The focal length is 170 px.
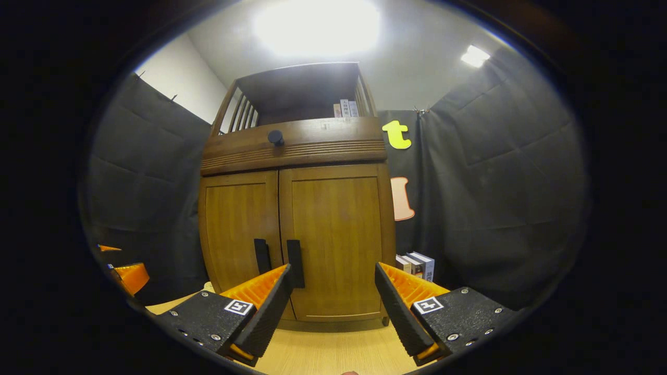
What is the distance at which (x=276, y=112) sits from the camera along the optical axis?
77.7cm

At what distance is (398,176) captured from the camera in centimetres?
106.2

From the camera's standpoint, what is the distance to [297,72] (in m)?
0.543

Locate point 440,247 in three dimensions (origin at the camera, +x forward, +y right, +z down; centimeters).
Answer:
(76.9, 60.4, 36.5)

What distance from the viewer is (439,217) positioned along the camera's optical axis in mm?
828

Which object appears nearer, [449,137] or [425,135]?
[449,137]

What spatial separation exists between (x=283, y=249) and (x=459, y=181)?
2.864ft

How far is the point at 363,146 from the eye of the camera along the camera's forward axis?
0.412 metres

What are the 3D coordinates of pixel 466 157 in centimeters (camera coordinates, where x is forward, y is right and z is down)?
(65.3, 68.3, -20.3)

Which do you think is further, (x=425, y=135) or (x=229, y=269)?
(x=425, y=135)

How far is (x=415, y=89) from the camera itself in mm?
1178

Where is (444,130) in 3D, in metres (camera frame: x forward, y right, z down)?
(0.820, 0.688, -0.430)

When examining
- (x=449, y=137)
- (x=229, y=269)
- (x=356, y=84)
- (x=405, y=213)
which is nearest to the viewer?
(x=229, y=269)

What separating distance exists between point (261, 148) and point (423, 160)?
3.413 feet

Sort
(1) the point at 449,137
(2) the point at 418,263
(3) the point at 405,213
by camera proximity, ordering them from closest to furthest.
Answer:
(2) the point at 418,263 < (1) the point at 449,137 < (3) the point at 405,213

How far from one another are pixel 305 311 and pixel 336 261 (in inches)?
8.27

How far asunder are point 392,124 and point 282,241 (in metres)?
1.204

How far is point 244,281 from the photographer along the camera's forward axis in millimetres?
351

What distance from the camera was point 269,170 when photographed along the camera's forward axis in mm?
407

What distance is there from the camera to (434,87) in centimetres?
99.3

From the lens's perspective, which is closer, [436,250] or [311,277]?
[311,277]

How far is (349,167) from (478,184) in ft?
2.171

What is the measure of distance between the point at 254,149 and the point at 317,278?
16.60 inches
